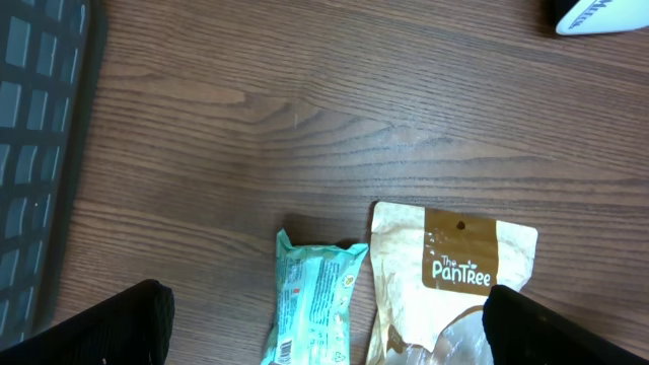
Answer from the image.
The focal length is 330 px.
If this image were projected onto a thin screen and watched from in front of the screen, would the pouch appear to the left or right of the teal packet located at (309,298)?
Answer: right
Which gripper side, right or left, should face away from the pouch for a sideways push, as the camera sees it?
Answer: left
